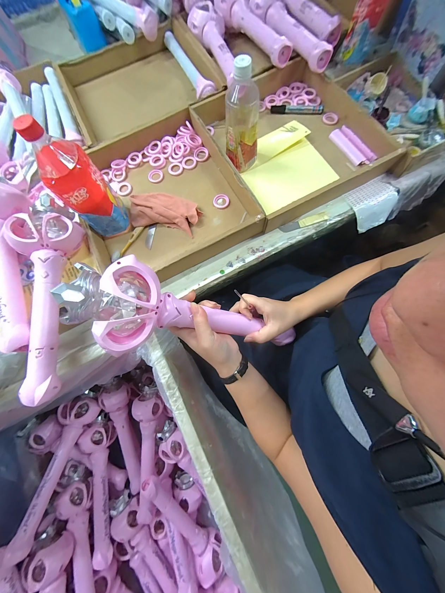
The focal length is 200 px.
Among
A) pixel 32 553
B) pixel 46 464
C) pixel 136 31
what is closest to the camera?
pixel 32 553

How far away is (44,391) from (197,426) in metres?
0.26

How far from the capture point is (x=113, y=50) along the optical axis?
22.04 inches

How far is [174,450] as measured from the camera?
600 millimetres

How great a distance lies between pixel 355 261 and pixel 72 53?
1303 mm

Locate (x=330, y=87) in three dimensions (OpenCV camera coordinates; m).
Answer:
(0.278, -0.535, 0.510)

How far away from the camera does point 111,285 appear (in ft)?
0.72

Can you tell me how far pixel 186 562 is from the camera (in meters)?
0.53

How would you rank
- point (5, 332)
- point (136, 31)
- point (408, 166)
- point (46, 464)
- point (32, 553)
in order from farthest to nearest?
point (46, 464), point (136, 31), point (32, 553), point (408, 166), point (5, 332)

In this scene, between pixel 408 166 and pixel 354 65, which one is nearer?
pixel 408 166

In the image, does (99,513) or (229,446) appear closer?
(229,446)

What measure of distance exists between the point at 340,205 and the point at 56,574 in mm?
1099

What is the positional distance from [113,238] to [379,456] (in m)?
0.56

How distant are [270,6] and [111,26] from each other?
445 mm

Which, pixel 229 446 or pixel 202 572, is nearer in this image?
pixel 229 446

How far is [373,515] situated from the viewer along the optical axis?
142mm

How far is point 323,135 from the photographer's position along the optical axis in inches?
20.52

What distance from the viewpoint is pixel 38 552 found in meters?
0.49

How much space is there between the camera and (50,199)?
1.231ft

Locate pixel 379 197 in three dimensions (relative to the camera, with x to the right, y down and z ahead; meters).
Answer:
(0.365, -0.229, 0.462)

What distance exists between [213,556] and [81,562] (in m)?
0.34

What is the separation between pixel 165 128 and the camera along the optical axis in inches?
19.75

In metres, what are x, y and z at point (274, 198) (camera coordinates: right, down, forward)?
(0.134, -0.254, 0.516)
